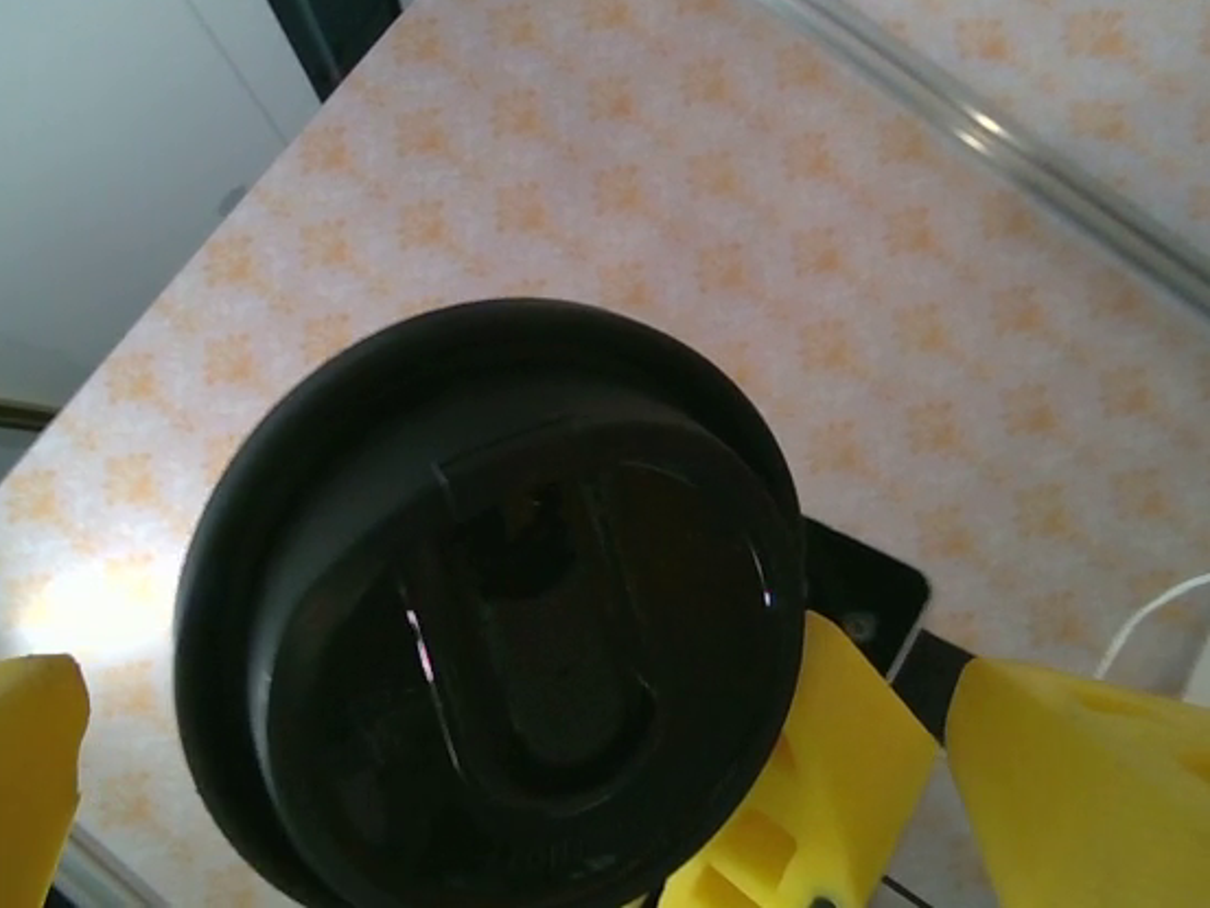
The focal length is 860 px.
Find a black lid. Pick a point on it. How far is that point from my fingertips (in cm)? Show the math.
Where the fingertips would meet: pixel (522, 697), depth ≈ 9.3 cm
Black lid: pixel (489, 633), depth ≈ 9.6 cm
Forward = object depth - fingertip depth = 9.6 - 9.3 = 0.3 cm
Right of the fingertips ≈ -0.4 cm
Down from the fingertips ≈ -0.6 cm
Straight-line distance = √(forward² + right² + down²) = √(0.3² + (-0.4)² + (-0.6)²) = 0.8 cm
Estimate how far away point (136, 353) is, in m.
0.810
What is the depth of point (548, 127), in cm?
83.4
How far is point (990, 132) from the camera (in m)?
0.805
